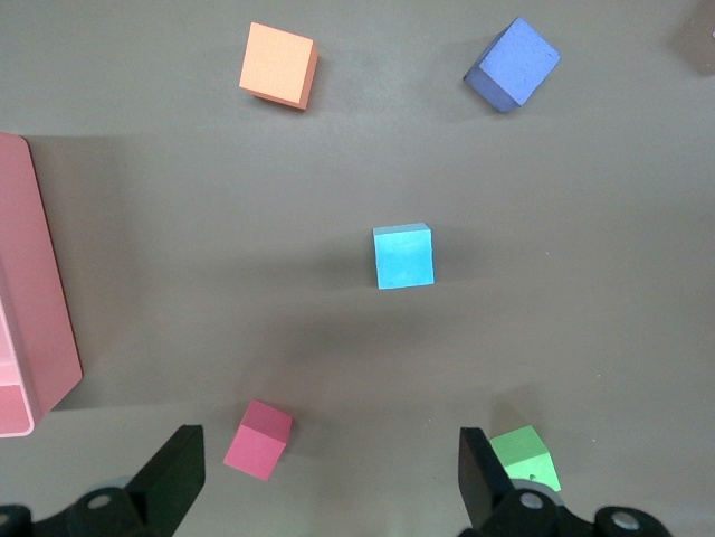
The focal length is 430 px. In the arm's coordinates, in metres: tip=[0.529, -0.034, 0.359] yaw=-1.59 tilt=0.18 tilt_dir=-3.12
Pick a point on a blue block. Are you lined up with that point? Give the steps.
Blue block: at (517, 60)
Where the gripper would land: (349, 243)
Error right in the image ≈ 0.168 m
Error up in the image ≈ 0.188 m
Image right, in the arm's axes = (cos(yaw), sin(yaw)) = (cos(-1.59), sin(-1.59)) = (-0.019, -1.000)
Image up, in the arm's axes = (-sin(yaw), cos(yaw)) = (1.000, -0.019)
Move = error right × image right + error up × image up = 0.168 × (-0.019, -1.000) + 0.188 × (1.000, -0.019) = (0.185, -0.172) m
Target = tip + move = (0.529, -0.034) + (0.185, -0.172) = (0.714, -0.206) m
Distance to move = √(0.185² + (-0.172)²) = 0.253 m
Lined up (within 0.02 m)? 0.253 ≥ 0.02, so no
